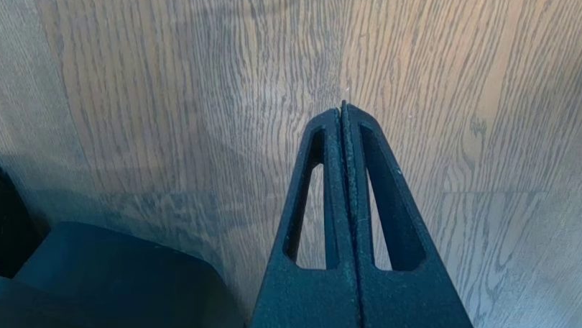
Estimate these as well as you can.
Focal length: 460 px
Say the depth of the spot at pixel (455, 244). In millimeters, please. roughly 577 mm
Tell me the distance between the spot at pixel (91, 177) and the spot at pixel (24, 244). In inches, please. roughly 4.4 in
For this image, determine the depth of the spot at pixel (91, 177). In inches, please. roughly 19.4 in
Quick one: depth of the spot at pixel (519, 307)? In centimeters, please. roughly 66.8 cm
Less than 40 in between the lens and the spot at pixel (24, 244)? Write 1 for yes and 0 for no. 1
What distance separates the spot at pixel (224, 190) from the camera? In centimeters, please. roughly 50.7 cm
